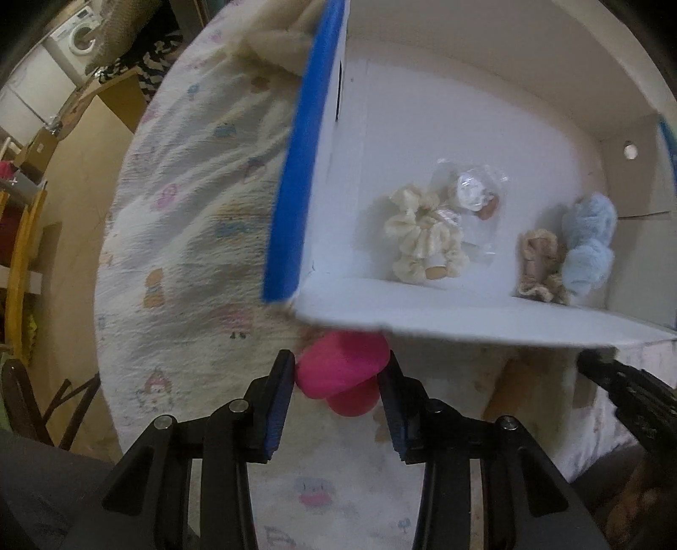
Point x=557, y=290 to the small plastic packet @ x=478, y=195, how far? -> about 10.2cm
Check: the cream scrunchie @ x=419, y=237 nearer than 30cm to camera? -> yes
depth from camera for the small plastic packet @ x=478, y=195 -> about 15.9cm
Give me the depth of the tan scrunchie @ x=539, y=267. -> about 16.1cm
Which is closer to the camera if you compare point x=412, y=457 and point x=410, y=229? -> point x=412, y=457
